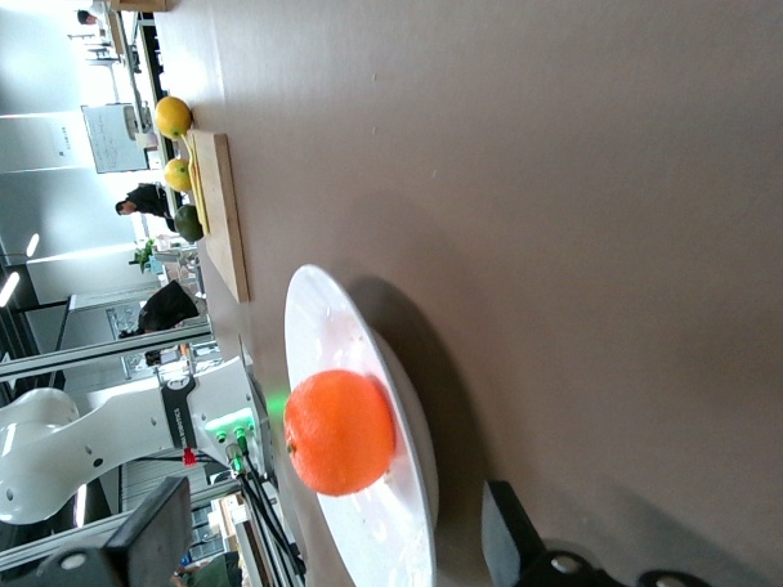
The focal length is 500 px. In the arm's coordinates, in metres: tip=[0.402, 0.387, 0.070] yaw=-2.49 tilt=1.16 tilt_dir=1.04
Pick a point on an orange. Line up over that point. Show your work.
Orange: at (338, 412)
Going straight down, the gripper lands at: (522, 425)
Gap right in the picture ≈ -0.099 m
Gap up in the picture ≈ -0.051 m, after correcting for the viewing angle (in raw pixels, the point is above the landing spot)
Picture right, in the arm's axes = (cos(yaw), sin(yaw)) = (cos(-2.49), sin(-2.49)) = (-0.795, -0.606)
Picture up, in the arm's axes = (-sin(yaw), cos(yaw)) = (0.606, -0.795)
Move = gap right * picture right + gap up * picture up = -0.099 * (-0.795, -0.606) + (-0.051) * (0.606, -0.795) = (0.048, 0.101) m
Goal = tip + move = (0.402, 0.387) + (0.048, 0.101) = (0.450, 0.488) m
Length of the move = sqrt(0.048^2 + 0.101^2) = 0.112 m
Already lined up (within 0.02 m)? 0.112 >= 0.02, so no
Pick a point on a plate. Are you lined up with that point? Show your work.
Plate: at (380, 527)
Going straight down, the gripper lands at: (522, 425)
Gap right in the picture ≈ -0.090 m
Gap up in the picture ≈ -0.146 m
Picture right, in the arm's axes = (cos(yaw), sin(yaw)) = (cos(-2.49), sin(-2.49)) = (-0.795, -0.606)
Picture up, in the arm's axes = (-sin(yaw), cos(yaw)) = (0.606, -0.795)
Move = gap right * picture right + gap up * picture up = -0.090 * (-0.795, -0.606) + (-0.146) * (0.606, -0.795) = (-0.017, 0.171) m
Goal = tip + move = (0.402, 0.387) + (-0.017, 0.171) = (0.385, 0.558) m
Length of the move = sqrt((-0.017)^2 + 0.171^2) = 0.172 m
Lined up (within 0.02 m)? 0.172 >= 0.02, so no
